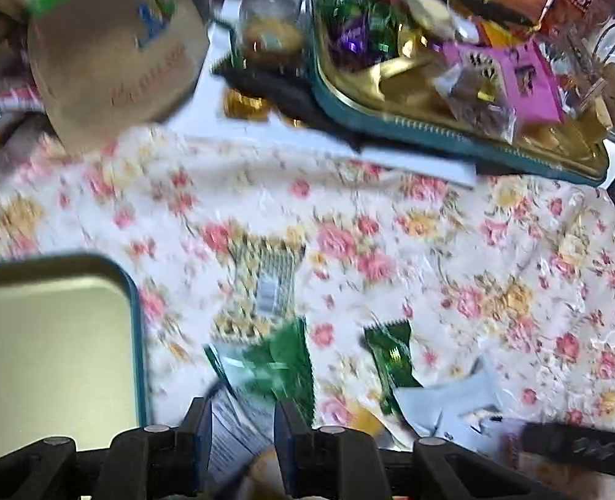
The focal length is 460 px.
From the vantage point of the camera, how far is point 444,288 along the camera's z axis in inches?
12.17

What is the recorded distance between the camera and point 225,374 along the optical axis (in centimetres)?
24.4

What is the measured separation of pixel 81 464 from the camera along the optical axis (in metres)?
0.081

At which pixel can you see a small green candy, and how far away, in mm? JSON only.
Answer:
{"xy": [391, 356], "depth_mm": 265}

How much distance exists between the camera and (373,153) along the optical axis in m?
0.325

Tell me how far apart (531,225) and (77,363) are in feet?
1.110

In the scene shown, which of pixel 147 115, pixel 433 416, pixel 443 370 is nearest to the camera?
pixel 433 416

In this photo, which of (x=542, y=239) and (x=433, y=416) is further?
(x=542, y=239)

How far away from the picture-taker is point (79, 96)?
27.5 centimetres

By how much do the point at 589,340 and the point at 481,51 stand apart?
239 millimetres

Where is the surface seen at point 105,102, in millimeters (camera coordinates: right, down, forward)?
(-136, -107, 286)

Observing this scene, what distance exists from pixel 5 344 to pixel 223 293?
0.483 feet

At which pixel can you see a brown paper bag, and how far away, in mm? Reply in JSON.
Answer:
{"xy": [109, 36], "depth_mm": 267}

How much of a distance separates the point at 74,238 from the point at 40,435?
0.133m

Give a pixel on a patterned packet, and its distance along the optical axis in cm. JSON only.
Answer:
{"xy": [266, 288], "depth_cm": 27.0}

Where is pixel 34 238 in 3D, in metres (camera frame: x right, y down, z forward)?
(-0.184, -0.012, 0.272)

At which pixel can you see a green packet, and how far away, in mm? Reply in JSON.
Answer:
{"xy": [275, 362], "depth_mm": 244}

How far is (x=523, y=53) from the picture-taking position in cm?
31.5

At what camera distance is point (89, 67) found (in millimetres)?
268

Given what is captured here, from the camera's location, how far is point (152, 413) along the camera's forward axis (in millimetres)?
245

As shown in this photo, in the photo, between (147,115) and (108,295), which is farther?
(147,115)
